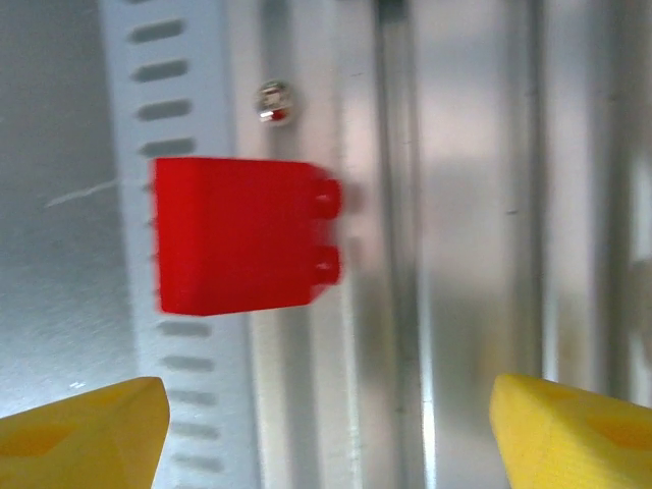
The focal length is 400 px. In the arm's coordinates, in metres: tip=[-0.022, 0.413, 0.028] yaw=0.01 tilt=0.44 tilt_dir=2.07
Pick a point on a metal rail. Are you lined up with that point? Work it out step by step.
Metal rail: at (458, 205)
Where the gripper would land: (340, 369)
Offset right in the picture ≈ 0.029 m
Offset up in the picture ≈ 0.044 m
Picture right, in the arm's axes = (cos(yaw), sin(yaw)) = (cos(0.01), sin(0.01)) = (1.000, 0.010)
Picture up, in the arm's axes = (-sin(yaw), cos(yaw)) = (-0.010, 1.000)
Move = offset right × picture right + offset up × picture up = 0.029 × (1.000, 0.010) + 0.044 × (-0.010, 1.000) = (0.029, 0.044) m
Target = tip + move = (-0.022, 0.413) + (0.029, 0.044) = (0.007, 0.457) m
Distance to move = √(0.029² + 0.044²) = 0.053 m
Lined up (within 0.02 m)? 0.053 ≥ 0.02, so no
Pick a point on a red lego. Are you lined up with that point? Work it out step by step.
Red lego: at (239, 234)
Where the gripper would land: (340, 369)
Offset right in the picture ≈ -0.018 m
Offset up in the picture ≈ 0.038 m
Picture right, in the arm's axes = (cos(yaw), sin(yaw)) = (cos(0.01), sin(0.01)) = (1.000, 0.010)
Picture up, in the arm's axes = (-sin(yaw), cos(yaw)) = (-0.010, 1.000)
Move = offset right × picture right + offset up × picture up = -0.018 × (1.000, 0.010) + 0.038 × (-0.010, 1.000) = (-0.018, 0.038) m
Target = tip + move = (-0.022, 0.413) + (-0.018, 0.038) = (-0.040, 0.451) m
Distance to move = √((-0.018)² + 0.038²) = 0.042 m
Lined up (within 0.02 m)? 0.042 ≥ 0.02, so no
